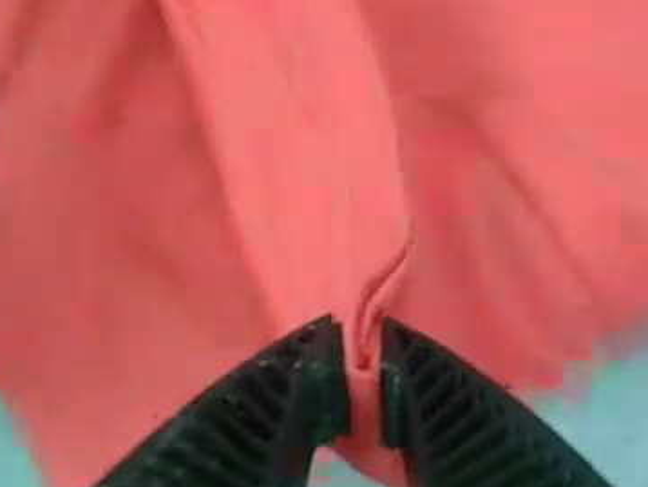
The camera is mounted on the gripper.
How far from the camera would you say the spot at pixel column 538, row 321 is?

approx. 8.4 inches

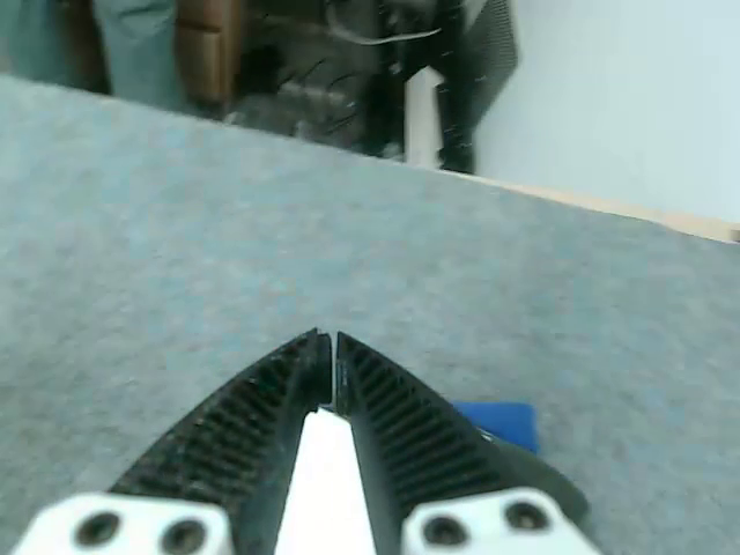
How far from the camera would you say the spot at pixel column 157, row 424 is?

approx. 12.6 inches

